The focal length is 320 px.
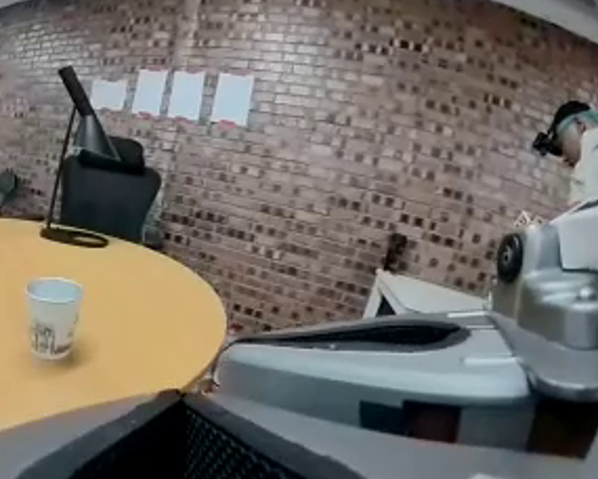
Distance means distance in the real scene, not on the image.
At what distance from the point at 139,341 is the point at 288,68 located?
1.741 meters

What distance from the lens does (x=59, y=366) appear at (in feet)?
0.957

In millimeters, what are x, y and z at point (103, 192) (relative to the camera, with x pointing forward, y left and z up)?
(1350, 946, 245)

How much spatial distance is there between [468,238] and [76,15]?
307.0 cm

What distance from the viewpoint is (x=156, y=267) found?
79.2 centimetres

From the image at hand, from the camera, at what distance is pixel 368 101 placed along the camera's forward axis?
1738 mm

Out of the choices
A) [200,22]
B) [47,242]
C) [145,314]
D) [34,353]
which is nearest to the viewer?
[34,353]

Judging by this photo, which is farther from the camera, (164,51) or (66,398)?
(164,51)

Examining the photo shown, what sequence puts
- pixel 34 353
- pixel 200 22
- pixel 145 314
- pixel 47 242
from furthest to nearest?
pixel 200 22 → pixel 47 242 → pixel 145 314 → pixel 34 353

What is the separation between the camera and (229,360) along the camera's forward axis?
4.14 inches

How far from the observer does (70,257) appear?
0.653 meters

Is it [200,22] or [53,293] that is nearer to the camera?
[53,293]

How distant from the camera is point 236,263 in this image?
6.072 feet

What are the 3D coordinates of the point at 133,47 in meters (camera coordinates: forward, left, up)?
(1.742, 1.022, 1.338)

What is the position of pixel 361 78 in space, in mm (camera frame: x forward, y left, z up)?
(1727, -384, 869)

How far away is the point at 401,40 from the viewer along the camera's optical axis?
1.697 m

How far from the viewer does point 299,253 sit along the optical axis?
182.8 centimetres

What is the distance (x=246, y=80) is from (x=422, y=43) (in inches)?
40.27

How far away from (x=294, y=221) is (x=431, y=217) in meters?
0.739

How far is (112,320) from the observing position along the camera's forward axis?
44.7cm

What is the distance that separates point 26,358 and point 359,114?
5.951 feet

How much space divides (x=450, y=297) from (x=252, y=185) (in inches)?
45.60

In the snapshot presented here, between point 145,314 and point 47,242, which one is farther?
point 47,242
